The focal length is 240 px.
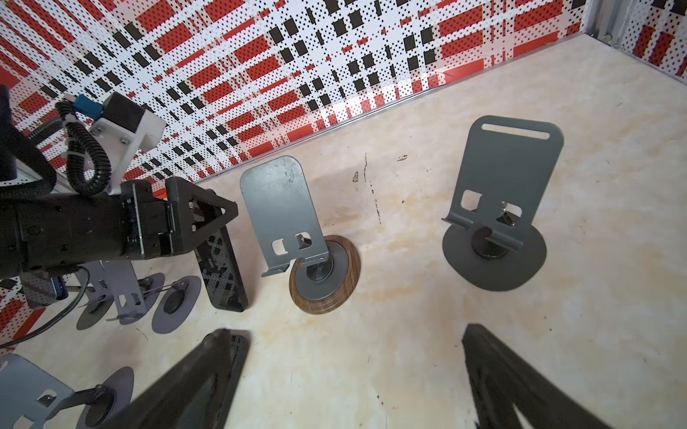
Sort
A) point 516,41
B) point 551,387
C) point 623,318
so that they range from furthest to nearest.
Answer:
point 516,41 → point 623,318 → point 551,387

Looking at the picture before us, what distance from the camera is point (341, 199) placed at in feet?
1.181

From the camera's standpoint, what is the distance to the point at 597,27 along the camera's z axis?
38.1cm

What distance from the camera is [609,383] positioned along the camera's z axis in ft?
0.512

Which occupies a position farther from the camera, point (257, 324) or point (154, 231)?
point (257, 324)

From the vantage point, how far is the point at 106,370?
0.344 m

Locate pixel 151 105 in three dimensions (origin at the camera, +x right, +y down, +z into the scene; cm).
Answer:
(-42.6, -21.1, 51.9)

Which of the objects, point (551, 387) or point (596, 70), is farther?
point (596, 70)

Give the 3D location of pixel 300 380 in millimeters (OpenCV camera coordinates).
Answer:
(-46, 155, 232)

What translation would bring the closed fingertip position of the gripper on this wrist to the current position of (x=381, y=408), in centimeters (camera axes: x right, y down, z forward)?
(2.8, 10.1, 10.0)

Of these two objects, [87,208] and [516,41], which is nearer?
[87,208]

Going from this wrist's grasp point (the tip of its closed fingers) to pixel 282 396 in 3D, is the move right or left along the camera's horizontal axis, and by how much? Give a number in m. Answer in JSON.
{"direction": "left", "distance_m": 0.062}

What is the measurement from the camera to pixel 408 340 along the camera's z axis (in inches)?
8.50

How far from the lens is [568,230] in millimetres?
217

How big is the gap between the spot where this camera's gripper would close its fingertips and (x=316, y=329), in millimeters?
179

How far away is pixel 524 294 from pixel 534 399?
0.176m

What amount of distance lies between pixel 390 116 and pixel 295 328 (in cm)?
35.9

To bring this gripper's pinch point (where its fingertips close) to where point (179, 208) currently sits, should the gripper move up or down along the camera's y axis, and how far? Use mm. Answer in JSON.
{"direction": "up", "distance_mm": 51}

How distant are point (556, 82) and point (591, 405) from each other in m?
0.356

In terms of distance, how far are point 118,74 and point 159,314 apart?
0.444m

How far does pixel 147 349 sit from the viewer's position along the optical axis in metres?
0.335

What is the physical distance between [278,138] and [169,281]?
0.358 m

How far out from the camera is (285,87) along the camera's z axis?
0.501 meters

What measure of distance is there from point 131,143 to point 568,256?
0.408 meters

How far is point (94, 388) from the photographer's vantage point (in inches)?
12.13

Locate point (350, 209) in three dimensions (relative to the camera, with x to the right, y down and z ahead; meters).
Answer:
(0.003, 0.001, 0.340)

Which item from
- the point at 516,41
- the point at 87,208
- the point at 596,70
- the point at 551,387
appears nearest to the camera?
the point at 551,387
